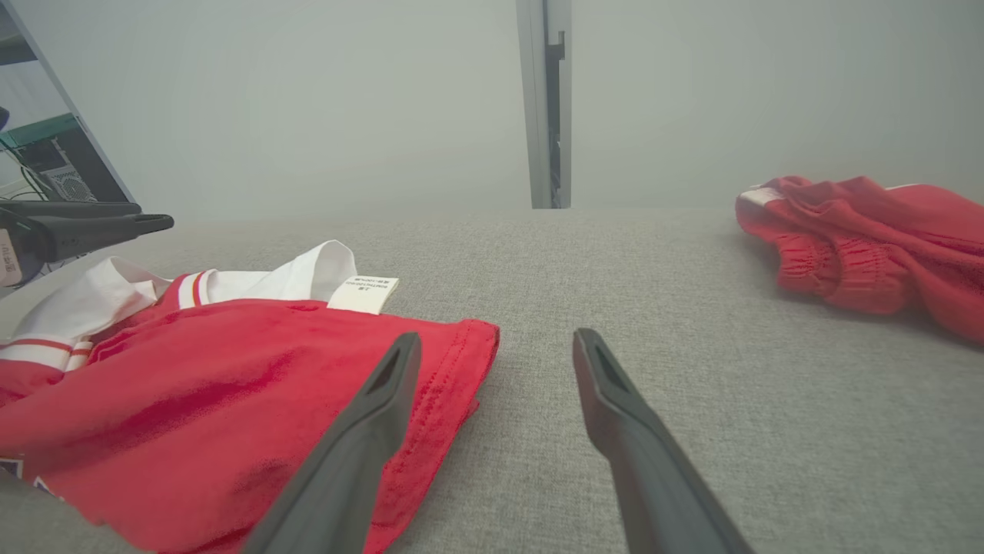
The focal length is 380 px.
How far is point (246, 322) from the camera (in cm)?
16.9
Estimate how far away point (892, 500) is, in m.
0.126
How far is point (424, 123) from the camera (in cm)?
63.5
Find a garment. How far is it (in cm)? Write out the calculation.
Position in the image: (879, 247)
Opposite edges: (850, 308), (881, 187)
Size in the image = √((881 - 850)² + (308 - 187)²) = 125 px
Real size ≈ 6.0 cm
Depth = focal length · real size / size in the image = 380 · 6.0 / 125 = 18.2 cm
